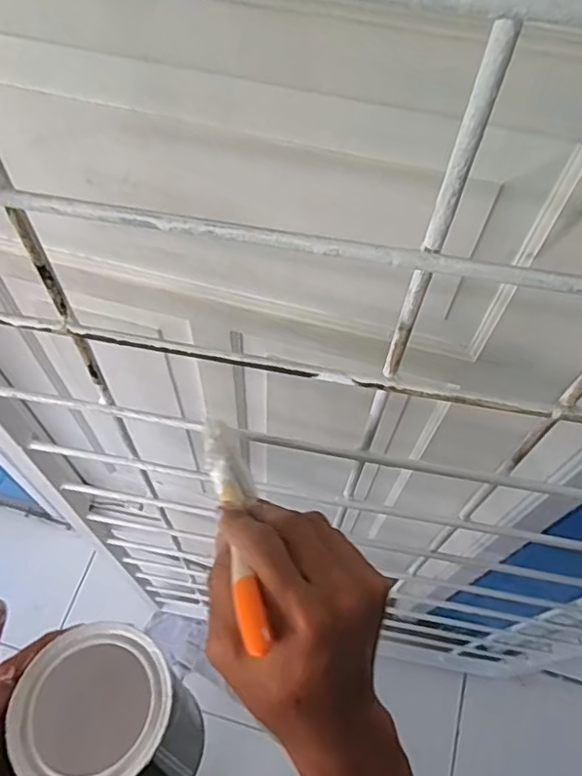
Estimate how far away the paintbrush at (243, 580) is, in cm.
34.7
